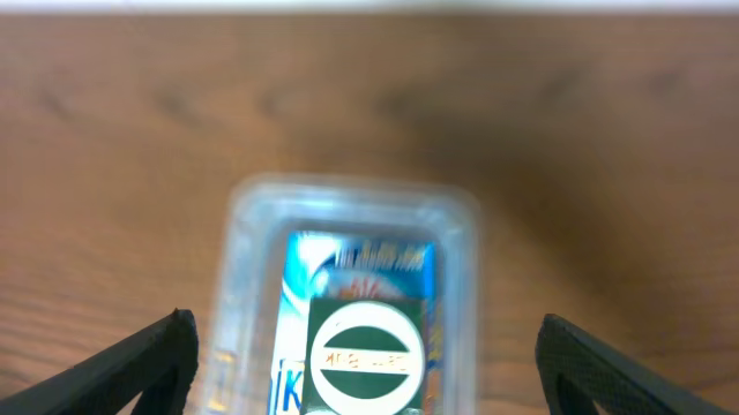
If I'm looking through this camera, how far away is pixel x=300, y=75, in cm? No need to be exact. 33 cm
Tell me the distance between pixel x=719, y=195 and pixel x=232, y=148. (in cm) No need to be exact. 40 cm
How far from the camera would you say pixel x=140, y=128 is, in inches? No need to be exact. 13 in
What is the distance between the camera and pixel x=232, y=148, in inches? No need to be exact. 13 in
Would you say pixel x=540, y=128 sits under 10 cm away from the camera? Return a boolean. False
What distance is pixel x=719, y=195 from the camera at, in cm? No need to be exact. 29 cm
